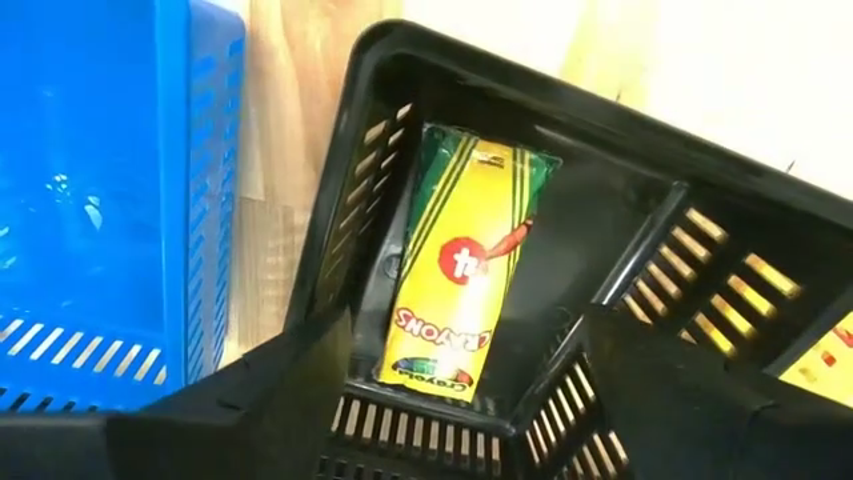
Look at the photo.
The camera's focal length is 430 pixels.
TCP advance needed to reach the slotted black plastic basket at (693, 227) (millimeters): 23
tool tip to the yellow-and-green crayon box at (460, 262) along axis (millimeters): 24
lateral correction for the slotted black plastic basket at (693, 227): right
